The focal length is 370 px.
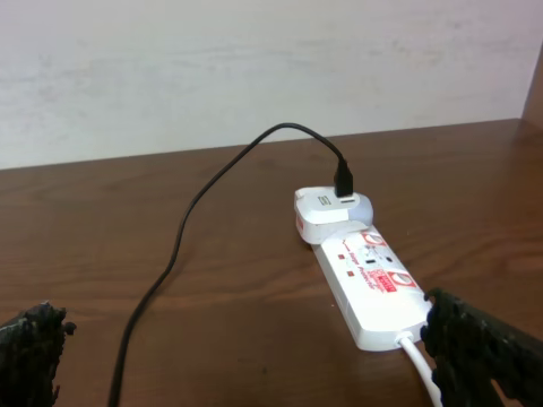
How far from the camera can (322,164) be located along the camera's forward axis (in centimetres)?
54.5

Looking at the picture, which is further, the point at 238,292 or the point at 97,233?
the point at 97,233

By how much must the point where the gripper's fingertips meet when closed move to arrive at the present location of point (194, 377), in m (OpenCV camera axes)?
(-0.046, 0.091, 0.166)

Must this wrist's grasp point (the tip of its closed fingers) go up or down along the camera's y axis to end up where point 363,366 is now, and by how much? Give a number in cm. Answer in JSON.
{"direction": "down", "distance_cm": 8.2}

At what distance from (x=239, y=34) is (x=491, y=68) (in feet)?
1.388

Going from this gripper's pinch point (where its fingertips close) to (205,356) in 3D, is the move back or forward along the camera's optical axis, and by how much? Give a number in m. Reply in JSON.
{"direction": "forward", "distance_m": 0.181}

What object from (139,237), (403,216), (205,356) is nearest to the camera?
(205,356)

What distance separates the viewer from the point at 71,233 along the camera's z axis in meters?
0.410

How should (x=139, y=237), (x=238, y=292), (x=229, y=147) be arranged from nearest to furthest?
(x=238, y=292)
(x=139, y=237)
(x=229, y=147)

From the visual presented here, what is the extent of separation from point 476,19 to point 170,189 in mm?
534

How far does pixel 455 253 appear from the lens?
373mm

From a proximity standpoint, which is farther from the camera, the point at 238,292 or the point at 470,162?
the point at 470,162

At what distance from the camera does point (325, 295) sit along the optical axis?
0.328 metres

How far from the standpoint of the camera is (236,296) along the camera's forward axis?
1.072 ft

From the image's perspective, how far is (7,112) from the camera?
51.9cm

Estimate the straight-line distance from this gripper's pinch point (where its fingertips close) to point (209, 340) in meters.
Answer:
0.210

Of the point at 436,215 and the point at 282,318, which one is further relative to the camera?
the point at 436,215

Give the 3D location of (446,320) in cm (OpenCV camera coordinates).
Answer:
(4.1, 2.8, 9.1)

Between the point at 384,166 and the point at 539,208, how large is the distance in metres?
0.179

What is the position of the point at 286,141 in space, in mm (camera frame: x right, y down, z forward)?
(24, -103, 619)

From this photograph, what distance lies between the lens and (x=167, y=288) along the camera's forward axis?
335 millimetres

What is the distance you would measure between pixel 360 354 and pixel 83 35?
52.6cm

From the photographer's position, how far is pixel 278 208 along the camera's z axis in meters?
0.447

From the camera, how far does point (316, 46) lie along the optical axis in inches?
22.29

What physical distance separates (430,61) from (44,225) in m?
0.621

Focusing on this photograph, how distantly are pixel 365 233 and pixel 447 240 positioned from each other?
0.097 meters

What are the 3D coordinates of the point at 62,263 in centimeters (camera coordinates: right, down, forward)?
(-22.0, 6.4, 36.6)
